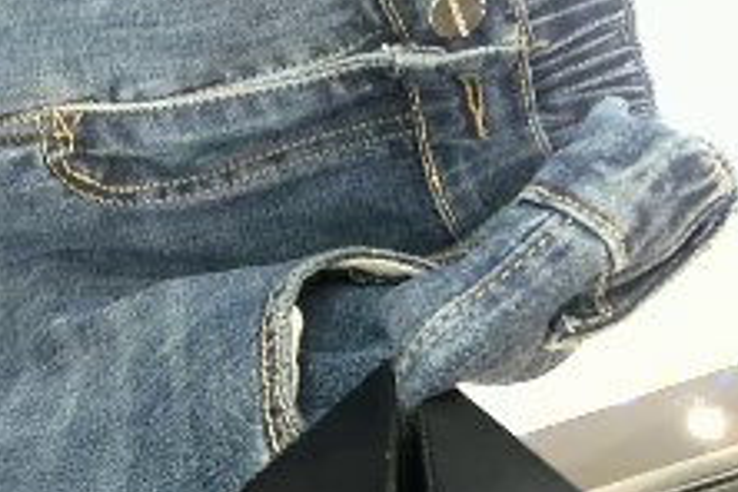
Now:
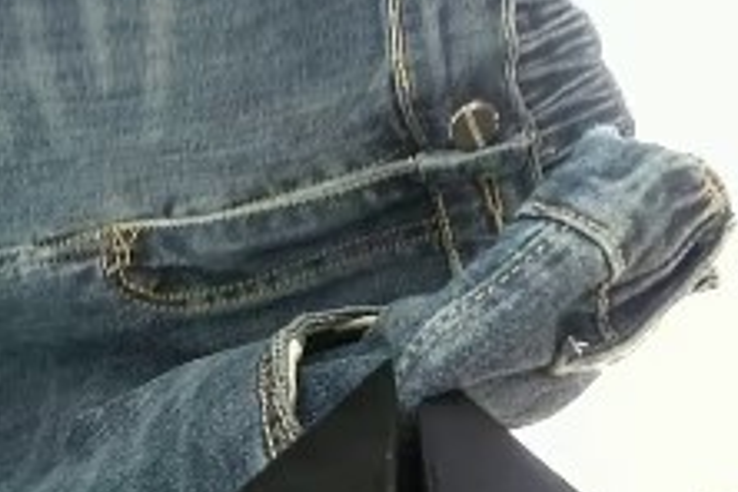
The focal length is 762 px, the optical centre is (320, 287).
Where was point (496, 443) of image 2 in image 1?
on the gripper
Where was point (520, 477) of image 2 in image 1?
on the gripper
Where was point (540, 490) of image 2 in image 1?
on the gripper
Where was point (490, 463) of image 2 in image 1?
on the gripper
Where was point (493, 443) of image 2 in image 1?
on the gripper
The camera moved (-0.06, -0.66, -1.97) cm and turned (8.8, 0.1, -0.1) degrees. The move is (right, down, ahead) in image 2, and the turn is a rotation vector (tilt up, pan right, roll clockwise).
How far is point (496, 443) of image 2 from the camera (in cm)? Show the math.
Match in image 1: it moves with the camera, so can't triangulate
Depth ~ 12.3 cm
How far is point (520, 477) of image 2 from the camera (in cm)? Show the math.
Match in image 1: it moves with the camera, so can't triangulate
Depth ~ 11.1 cm
